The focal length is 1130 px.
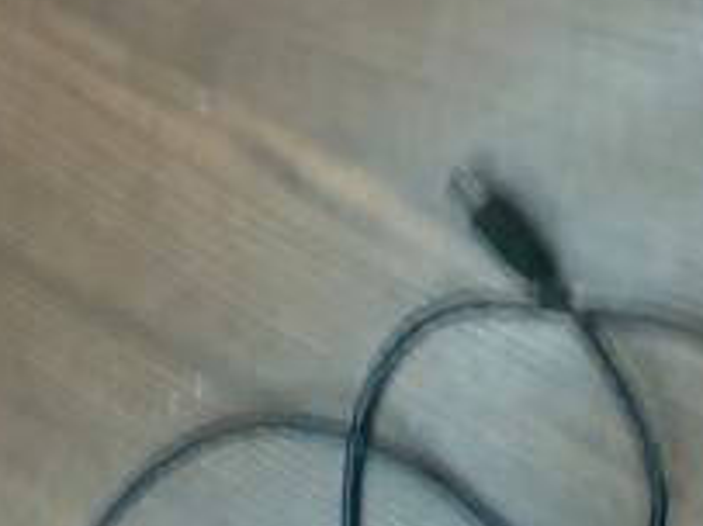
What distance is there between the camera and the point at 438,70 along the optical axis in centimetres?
33.8

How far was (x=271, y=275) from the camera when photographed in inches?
13.94

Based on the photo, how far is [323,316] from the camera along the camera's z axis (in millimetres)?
350

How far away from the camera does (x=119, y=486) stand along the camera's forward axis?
371 millimetres

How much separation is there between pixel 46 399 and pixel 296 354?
8.9 cm

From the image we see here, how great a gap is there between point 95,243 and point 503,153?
135mm

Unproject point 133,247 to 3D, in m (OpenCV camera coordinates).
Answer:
(-0.069, -0.004, 0.367)

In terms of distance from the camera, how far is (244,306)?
0.357 meters

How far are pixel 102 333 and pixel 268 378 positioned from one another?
5.9 centimetres

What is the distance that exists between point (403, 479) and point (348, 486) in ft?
0.058

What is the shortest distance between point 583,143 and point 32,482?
212 millimetres

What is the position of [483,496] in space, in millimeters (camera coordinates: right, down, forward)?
(41, 72, 337)

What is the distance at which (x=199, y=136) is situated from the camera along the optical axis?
36.0 centimetres

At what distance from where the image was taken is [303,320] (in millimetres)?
352

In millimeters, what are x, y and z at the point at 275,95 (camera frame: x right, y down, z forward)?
(-22, -50, 353)

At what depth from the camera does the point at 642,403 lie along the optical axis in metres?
0.323

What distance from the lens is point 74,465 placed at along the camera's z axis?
37.5cm

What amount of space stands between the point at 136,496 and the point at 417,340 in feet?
0.358
